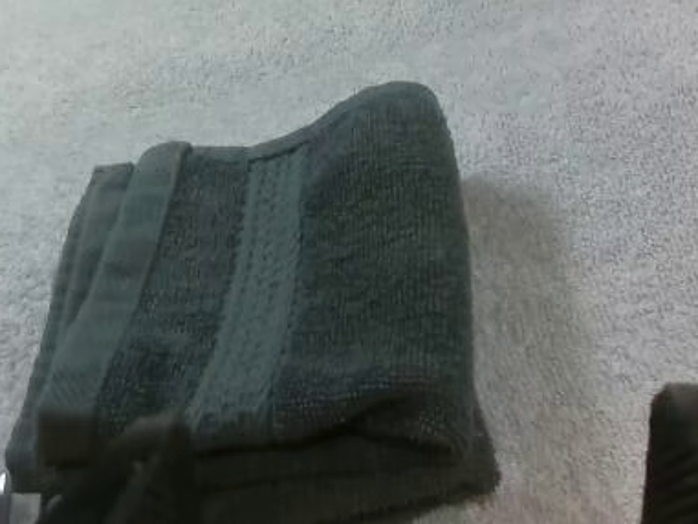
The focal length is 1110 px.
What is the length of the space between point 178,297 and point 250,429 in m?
0.063

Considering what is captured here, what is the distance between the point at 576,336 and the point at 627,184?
55 millimetres

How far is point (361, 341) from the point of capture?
27.7 centimetres

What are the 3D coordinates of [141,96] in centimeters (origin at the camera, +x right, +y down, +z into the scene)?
(-8.7, -7.0, 47.0)

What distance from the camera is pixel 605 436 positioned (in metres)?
0.298

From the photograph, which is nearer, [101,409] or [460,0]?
[101,409]

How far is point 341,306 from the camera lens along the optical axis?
288mm

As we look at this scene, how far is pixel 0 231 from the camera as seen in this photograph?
44.1 centimetres

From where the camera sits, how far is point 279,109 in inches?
17.25

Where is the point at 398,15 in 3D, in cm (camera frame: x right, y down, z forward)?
(2.0, -10.1, 45.3)

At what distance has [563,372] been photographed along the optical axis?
12.39 inches

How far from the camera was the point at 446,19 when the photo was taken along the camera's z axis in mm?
440

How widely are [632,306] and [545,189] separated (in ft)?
0.193

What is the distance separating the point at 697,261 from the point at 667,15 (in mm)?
112

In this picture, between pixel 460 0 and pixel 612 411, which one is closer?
pixel 612 411

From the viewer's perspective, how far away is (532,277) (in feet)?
1.115

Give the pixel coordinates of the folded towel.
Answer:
(275,292)
